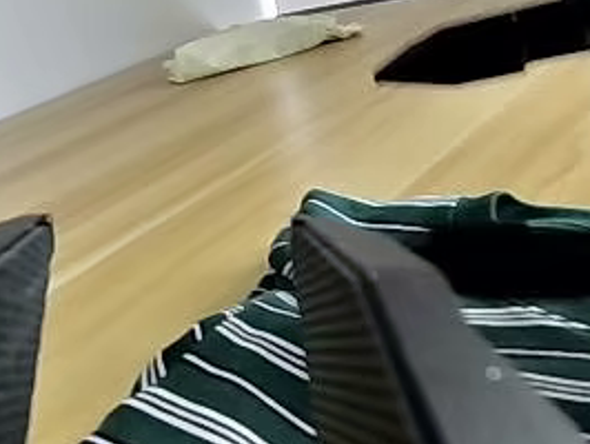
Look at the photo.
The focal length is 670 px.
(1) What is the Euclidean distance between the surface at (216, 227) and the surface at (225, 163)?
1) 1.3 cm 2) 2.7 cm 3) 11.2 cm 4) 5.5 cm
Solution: 3
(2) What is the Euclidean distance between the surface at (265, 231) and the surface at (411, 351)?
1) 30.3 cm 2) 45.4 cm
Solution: 1
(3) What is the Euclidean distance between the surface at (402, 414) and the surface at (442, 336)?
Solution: 1.0 cm
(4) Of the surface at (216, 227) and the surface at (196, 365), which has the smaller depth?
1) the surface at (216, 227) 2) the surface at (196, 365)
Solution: 2
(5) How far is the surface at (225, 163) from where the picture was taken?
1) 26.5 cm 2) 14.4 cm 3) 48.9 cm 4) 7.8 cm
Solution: 3
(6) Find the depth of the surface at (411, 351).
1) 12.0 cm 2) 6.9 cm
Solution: 2
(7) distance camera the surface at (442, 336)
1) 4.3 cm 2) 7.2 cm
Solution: 2
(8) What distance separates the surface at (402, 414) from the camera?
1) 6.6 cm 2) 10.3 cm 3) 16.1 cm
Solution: 1
